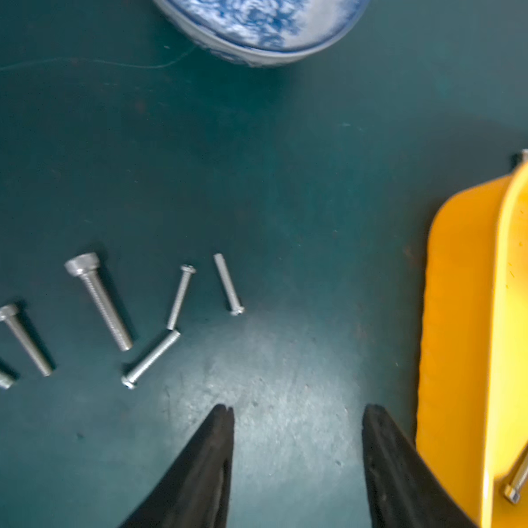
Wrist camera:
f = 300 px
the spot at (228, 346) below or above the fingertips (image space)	above
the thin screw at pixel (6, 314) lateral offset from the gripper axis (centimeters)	left by 13
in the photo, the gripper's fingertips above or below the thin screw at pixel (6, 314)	below
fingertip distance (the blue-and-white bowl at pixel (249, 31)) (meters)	0.18
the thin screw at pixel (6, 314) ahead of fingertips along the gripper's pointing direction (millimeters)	45
